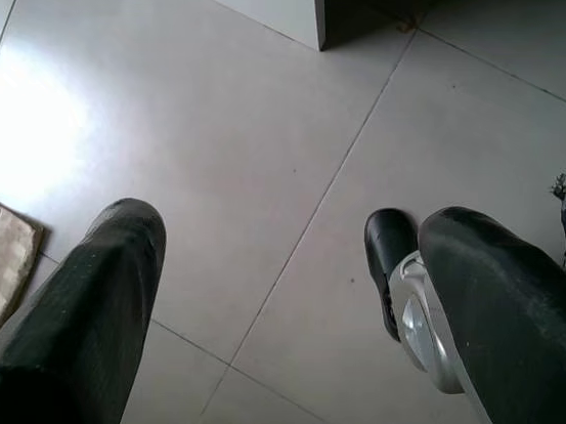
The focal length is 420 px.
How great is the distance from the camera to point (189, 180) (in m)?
0.650

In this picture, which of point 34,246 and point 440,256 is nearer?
point 440,256

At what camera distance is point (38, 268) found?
695mm

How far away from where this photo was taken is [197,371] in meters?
0.689

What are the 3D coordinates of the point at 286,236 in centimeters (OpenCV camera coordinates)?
(0.4, 3.7, 64.8)

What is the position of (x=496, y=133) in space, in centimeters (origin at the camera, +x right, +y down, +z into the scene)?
(30.2, -11.1, 59.8)

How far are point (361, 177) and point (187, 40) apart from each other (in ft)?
1.094

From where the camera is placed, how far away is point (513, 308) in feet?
0.226

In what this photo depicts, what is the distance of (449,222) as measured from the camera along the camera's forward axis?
99mm

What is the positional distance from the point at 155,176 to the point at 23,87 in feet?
0.868

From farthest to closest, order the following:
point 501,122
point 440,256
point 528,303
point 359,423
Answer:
point 359,423, point 501,122, point 440,256, point 528,303

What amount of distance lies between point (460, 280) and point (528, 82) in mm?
615

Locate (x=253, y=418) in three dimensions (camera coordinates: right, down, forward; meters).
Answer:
(-0.049, 0.340, 0.688)

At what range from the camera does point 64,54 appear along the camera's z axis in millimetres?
645

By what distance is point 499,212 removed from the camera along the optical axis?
0.606 m

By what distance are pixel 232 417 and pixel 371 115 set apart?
532 millimetres

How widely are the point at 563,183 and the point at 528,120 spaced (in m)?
0.099

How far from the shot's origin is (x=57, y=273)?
0.067m

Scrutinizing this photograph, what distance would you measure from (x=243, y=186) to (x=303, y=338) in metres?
0.257

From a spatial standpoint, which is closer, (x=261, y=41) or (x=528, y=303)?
(x=528, y=303)

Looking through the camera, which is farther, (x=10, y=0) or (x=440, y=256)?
(x=10, y=0)

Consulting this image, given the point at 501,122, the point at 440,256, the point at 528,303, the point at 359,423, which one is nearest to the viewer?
the point at 528,303

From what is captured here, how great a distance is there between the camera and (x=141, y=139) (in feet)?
2.126
